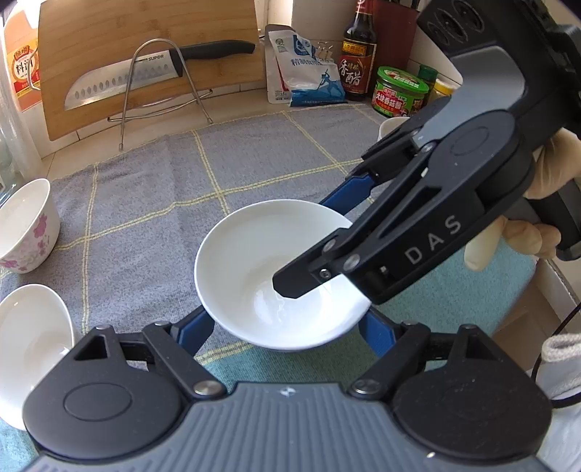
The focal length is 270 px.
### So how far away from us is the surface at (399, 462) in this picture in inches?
1.4 inches, roughly.

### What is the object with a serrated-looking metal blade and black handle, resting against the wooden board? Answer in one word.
Knife

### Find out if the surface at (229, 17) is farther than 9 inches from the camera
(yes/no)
yes

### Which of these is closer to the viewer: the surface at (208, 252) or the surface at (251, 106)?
Pretty sure it's the surface at (208, 252).

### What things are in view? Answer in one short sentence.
There are white cups, a black gripper, a knife, a wooden board, a bottle, a can, a pouch and a cloth.

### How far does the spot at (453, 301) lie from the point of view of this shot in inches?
I'd estimate 8.4 inches.

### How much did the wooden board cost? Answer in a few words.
The photo can't tell that.

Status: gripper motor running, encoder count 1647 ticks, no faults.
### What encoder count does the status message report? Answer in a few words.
1647 ticks

